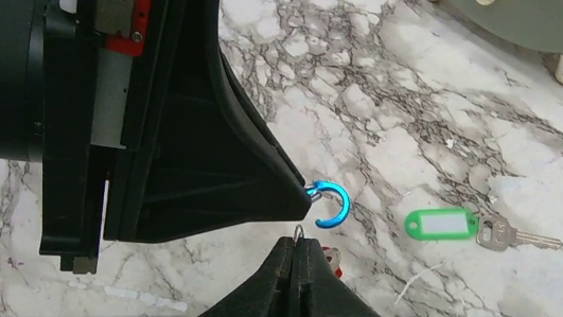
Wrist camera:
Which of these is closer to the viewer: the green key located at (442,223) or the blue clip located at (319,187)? The blue clip
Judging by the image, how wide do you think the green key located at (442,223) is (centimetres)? Around 2.2 centimetres
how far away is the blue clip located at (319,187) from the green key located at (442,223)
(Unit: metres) Around 0.120 metres
